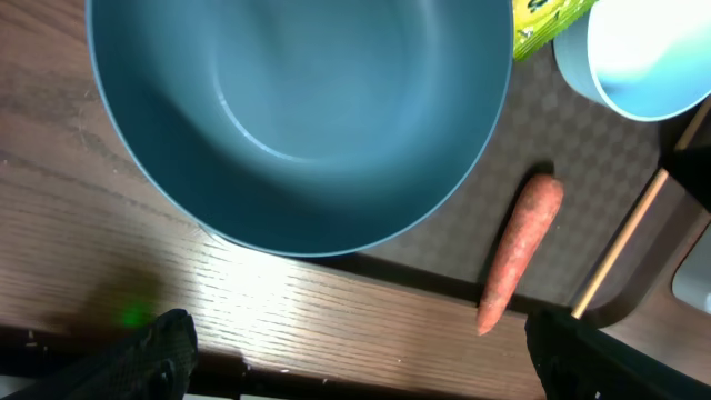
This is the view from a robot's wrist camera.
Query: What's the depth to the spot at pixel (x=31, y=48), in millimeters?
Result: 192 millimeters
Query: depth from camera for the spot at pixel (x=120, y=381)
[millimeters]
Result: 67 millimeters
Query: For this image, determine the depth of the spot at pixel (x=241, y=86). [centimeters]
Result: 20.6 centimeters
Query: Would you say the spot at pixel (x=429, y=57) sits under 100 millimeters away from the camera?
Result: no
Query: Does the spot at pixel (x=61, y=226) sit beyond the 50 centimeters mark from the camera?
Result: no
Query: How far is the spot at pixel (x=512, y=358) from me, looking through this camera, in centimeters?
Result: 35.0 centimeters
